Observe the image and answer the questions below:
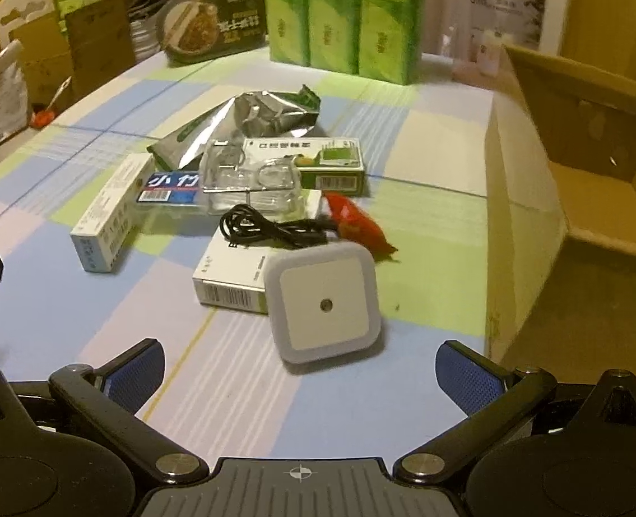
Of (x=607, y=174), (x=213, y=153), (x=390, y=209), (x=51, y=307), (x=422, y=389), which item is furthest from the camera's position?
(x=607, y=174)

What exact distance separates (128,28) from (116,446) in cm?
161.2

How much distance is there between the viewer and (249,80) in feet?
1.928

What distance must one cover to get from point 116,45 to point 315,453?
148.2cm

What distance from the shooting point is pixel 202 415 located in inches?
8.73

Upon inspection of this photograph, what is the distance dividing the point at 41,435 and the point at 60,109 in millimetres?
1333

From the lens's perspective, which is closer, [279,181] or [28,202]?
[279,181]

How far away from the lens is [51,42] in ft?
3.126

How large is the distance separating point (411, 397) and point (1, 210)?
1.426 ft

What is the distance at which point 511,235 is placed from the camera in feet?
0.796

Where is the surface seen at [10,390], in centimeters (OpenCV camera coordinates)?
(-6.3, 2.8, 6.6)

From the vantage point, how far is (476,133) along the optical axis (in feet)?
1.555

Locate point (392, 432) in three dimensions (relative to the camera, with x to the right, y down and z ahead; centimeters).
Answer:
(4.2, 9.7, 21.8)

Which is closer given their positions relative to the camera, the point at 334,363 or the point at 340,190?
the point at 334,363

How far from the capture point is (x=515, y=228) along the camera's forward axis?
23.4 cm

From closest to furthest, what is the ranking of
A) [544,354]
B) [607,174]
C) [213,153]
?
[544,354] → [213,153] → [607,174]

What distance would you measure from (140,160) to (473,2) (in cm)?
50.7

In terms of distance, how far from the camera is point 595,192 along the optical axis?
0.393m

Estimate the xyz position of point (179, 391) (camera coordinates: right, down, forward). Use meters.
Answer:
(-0.082, 0.079, 0.232)

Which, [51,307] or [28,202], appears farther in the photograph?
[28,202]

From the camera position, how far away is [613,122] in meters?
0.369

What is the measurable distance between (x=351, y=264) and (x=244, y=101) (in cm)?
25.2

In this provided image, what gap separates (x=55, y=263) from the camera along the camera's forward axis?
0.305m
